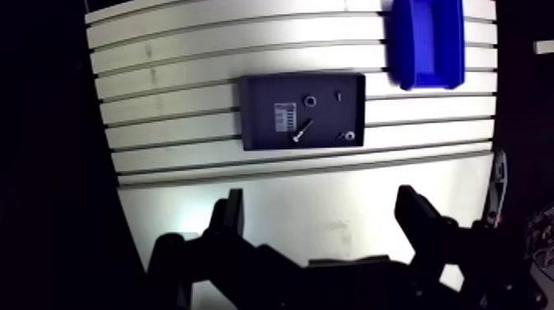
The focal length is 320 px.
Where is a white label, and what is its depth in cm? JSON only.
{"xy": [284, 115], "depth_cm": 54.1}
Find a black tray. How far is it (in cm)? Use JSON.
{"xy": [255, 136], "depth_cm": 55.4}
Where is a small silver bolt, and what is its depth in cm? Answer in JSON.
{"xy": [302, 132], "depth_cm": 54.3}
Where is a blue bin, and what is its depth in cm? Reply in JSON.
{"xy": [427, 42], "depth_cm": 49.1}
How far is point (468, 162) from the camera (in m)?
0.562
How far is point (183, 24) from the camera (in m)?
0.491
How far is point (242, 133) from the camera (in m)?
0.527
